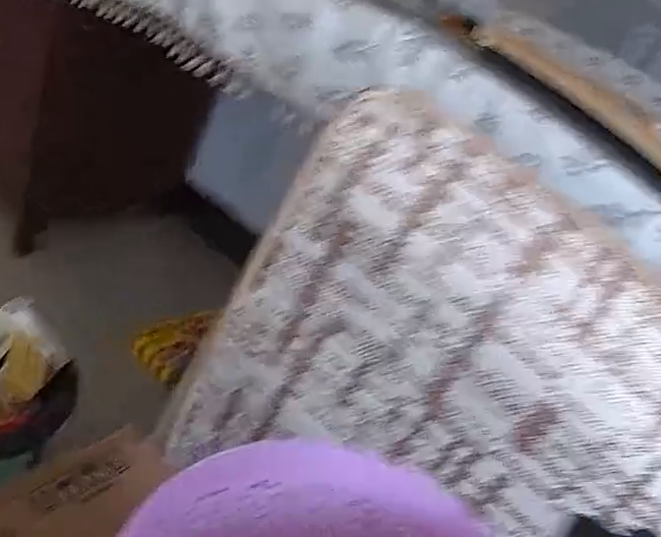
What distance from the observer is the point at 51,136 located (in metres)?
1.287

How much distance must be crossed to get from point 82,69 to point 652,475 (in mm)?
1300

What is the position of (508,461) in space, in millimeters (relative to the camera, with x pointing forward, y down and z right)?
(421, 139, 134)

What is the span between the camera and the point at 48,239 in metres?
1.515

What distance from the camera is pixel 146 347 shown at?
4.275ft

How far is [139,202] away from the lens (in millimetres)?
1694

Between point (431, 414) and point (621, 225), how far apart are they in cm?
33.3

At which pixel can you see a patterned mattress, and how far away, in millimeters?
(475,350), 424 millimeters

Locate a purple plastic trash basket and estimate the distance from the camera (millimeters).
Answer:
(321, 505), 279 millimeters

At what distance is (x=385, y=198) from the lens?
1.479ft

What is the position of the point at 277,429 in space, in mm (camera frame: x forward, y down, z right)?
(513, 140, -46)

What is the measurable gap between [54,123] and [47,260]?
0.378 m

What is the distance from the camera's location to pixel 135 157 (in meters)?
1.548

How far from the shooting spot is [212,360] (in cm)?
53.7

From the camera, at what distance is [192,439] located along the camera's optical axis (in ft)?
1.844

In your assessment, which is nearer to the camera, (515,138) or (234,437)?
(234,437)

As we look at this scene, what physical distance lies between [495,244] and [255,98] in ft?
1.792

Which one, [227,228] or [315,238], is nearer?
[315,238]

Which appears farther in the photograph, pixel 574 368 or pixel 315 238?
pixel 315 238
